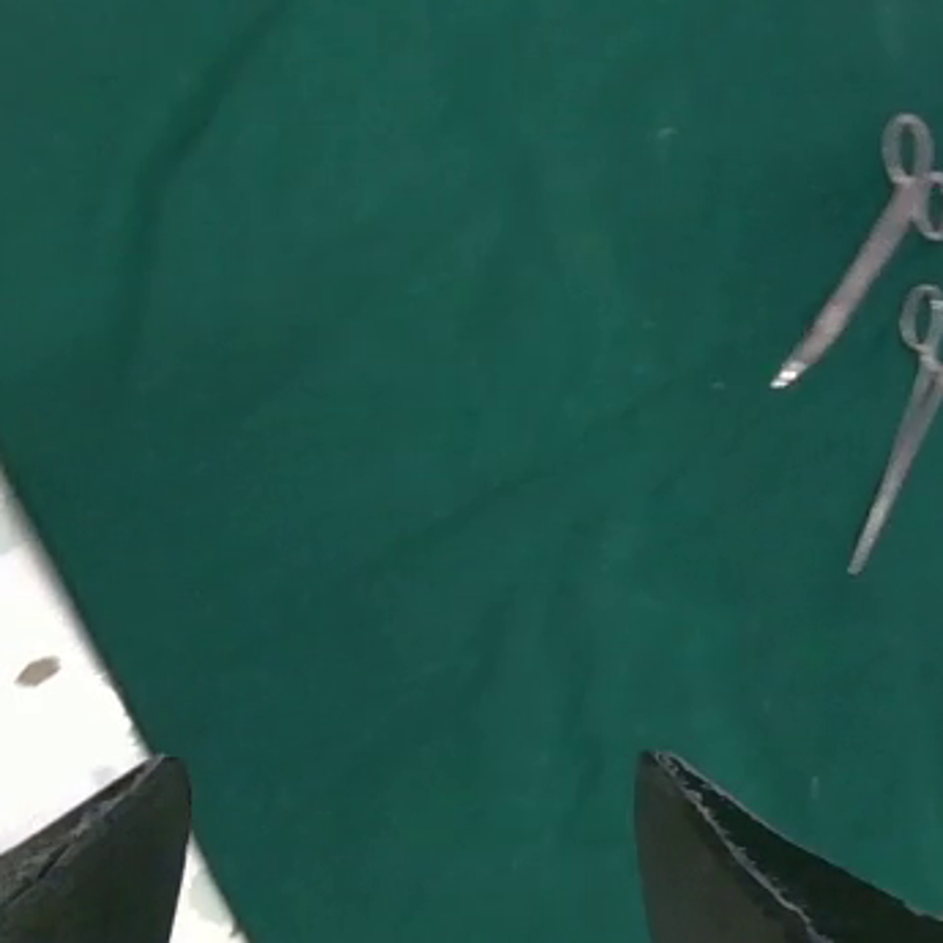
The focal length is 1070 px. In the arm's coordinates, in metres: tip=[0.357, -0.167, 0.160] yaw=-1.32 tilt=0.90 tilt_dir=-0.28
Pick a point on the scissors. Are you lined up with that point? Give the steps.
Scissors: pixel (925, 200)
Spot straight below the gripper: (121, 636)
Offset right in the image: about 0.336 m
Offset up in the image: about 0.160 m
Image right, in the arm's axes = (cos(yaw), sin(yaw)) = (cos(-1.32), sin(-1.32)) = (0.248, -0.969)
Image up, in the arm's axes = (-sin(yaw), cos(yaw)) = (0.969, 0.248)
Move = offset right * image right + offset up * image up = 0.336 * (0.248, -0.969) + 0.160 * (0.969, 0.248) = (0.238, -0.286) m
Target = tip + move = (0.357, -0.167) + (0.238, -0.286) = (0.595, -0.453) m
Distance to move = sqrt(0.238^2 + (-0.286)^2) = 0.372 m
Lined up (within 0.02 m)? 0.372 >= 0.02, so no
